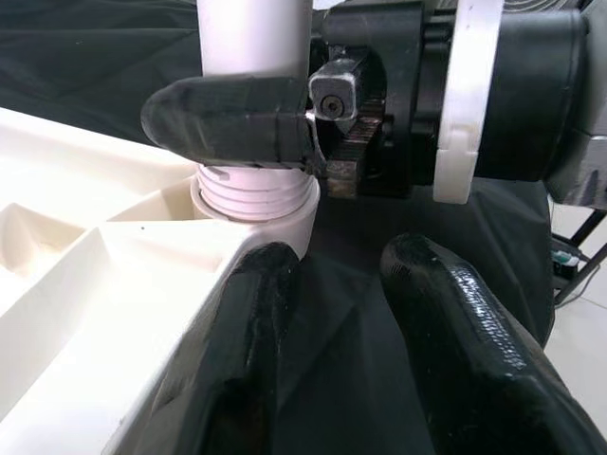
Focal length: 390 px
What's the distance to the spot at (544,132) from the camera position, in centimeters?
Answer: 9.0
What's the distance to the spot at (349,97) from the camera position, in centimeters?
Answer: 8.6
What's the distance to the corner socket located at (302,226) from the camera position, in centimeters?
Answer: 13.9
